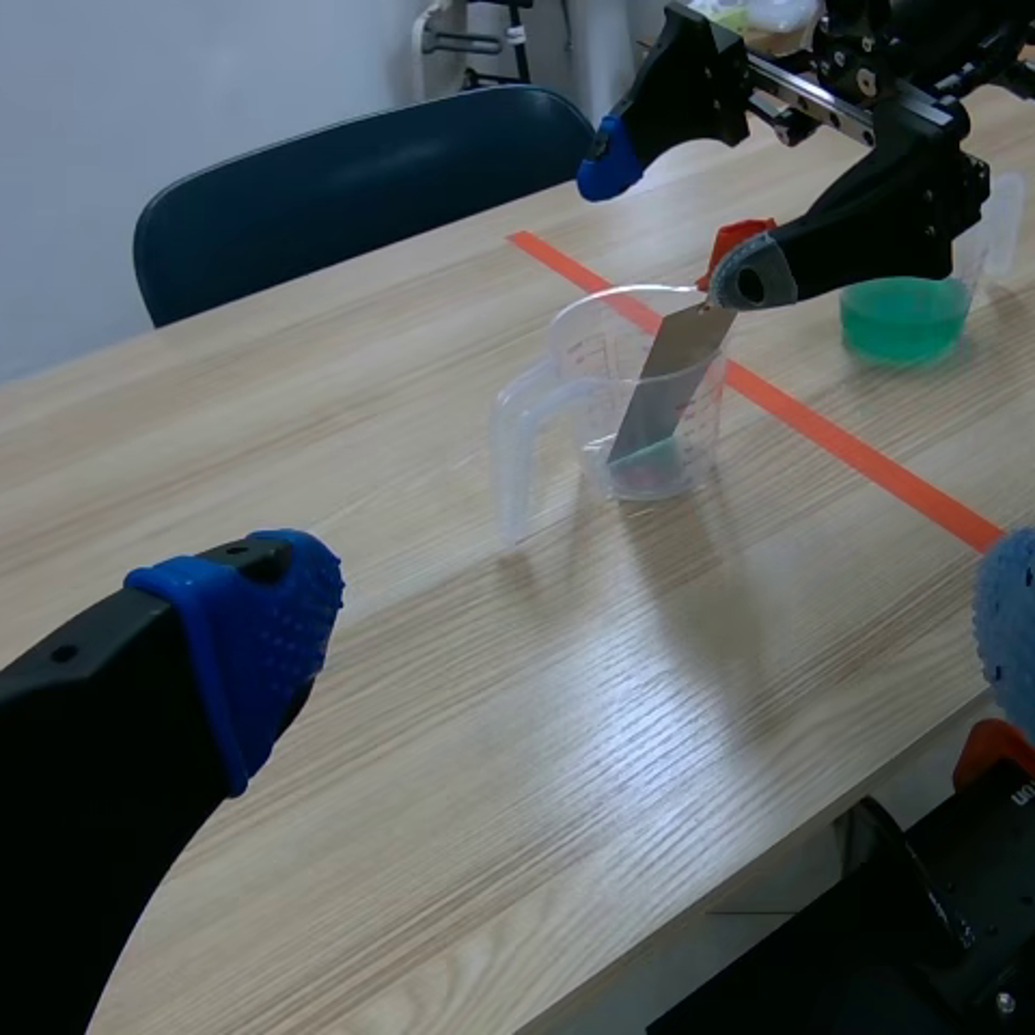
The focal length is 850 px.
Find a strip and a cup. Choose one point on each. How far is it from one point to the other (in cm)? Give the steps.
Strip: pixel (835, 440), depth ≈ 46.8 cm
Cup: pixel (576, 376), depth ≈ 42.7 cm
Gap across the image ≈ 14.5 cm
Depth gap = 46.8 − 42.7 = 4.1 cm
Straight-line distance = √(gap across the image² + depth gap²) = √(14.5² + 4.1²) = 15.1 cm
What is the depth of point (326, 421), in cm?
53.8
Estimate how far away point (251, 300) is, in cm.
67.2
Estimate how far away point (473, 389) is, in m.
0.547
